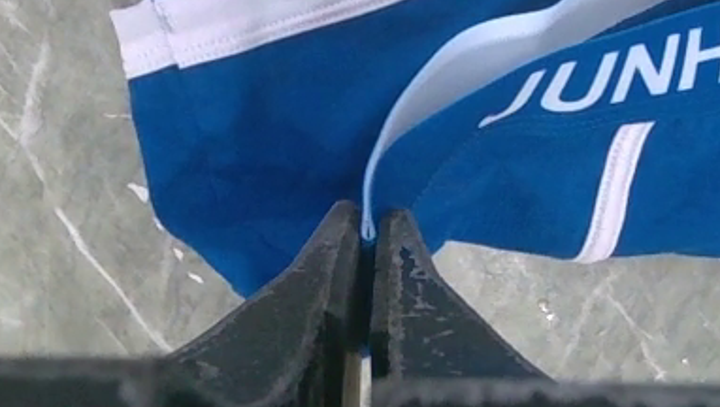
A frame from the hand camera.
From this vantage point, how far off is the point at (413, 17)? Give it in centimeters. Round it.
about 22 centimeters
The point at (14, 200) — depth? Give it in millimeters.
about 238 millimeters
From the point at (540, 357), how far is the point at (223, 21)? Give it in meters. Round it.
about 0.14 meters
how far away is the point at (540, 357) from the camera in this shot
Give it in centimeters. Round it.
about 26 centimeters
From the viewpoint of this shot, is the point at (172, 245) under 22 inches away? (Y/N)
Y
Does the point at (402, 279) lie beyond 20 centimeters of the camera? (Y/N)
N
